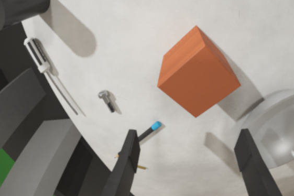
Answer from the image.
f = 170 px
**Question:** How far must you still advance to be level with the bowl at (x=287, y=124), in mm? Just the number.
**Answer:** 61

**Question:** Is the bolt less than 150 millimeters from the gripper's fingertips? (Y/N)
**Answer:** Y

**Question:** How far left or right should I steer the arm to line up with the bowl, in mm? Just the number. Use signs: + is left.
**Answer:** -147

